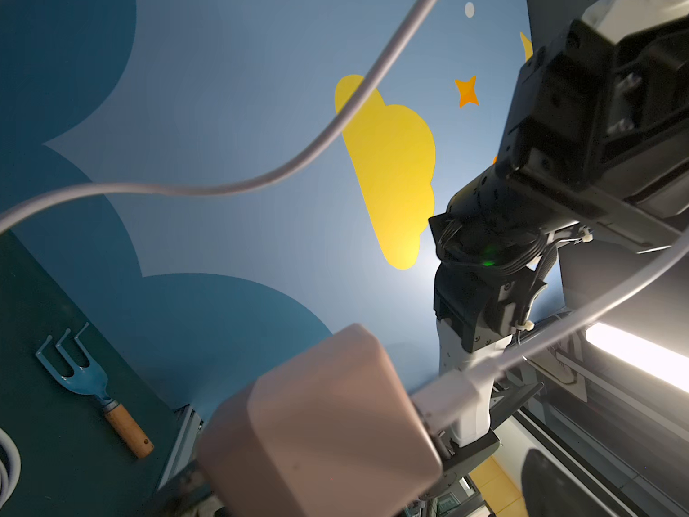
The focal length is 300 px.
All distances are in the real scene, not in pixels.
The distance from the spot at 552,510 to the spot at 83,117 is 63.8cm.
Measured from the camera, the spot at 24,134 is 46.8cm away.
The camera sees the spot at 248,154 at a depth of 53.2cm.
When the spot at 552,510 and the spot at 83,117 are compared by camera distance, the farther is the spot at 83,117.
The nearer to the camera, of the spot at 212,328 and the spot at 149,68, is the spot at 149,68.
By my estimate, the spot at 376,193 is 58.6cm from the camera.
